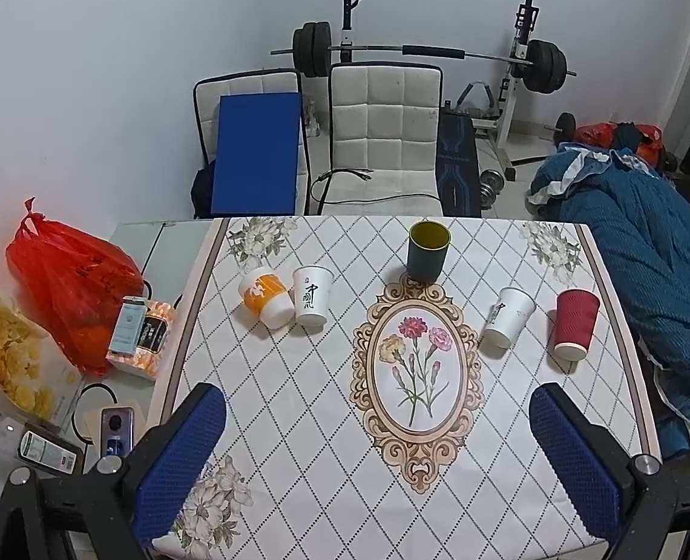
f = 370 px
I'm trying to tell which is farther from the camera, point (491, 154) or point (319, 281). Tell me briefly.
That's point (491, 154).
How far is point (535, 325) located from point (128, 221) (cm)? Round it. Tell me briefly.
Best guess: 100 cm.
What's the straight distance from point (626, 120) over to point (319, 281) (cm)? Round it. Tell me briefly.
They're about 283 cm apart.
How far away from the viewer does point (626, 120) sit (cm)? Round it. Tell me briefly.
Somewhere near 201 cm.
